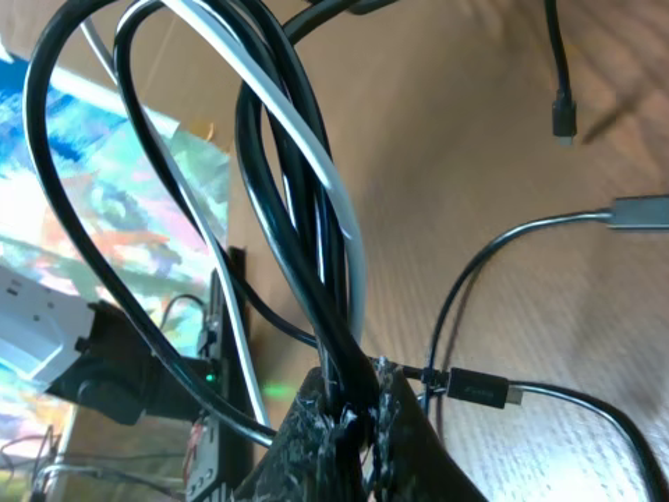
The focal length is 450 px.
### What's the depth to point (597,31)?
0.245 m

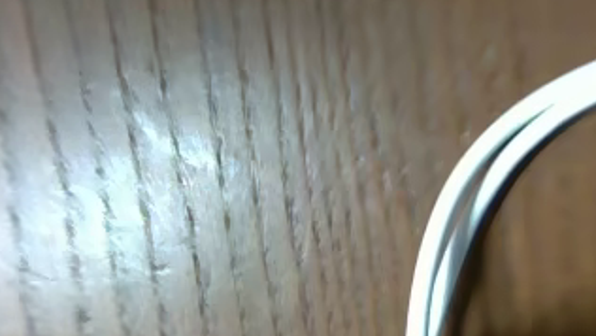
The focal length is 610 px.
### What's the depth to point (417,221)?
0.094 m

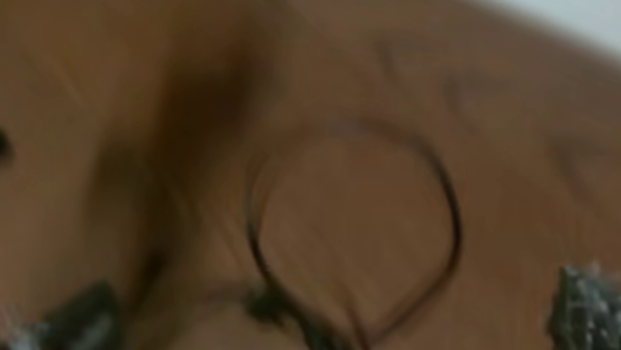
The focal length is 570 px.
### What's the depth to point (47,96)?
0.675 m

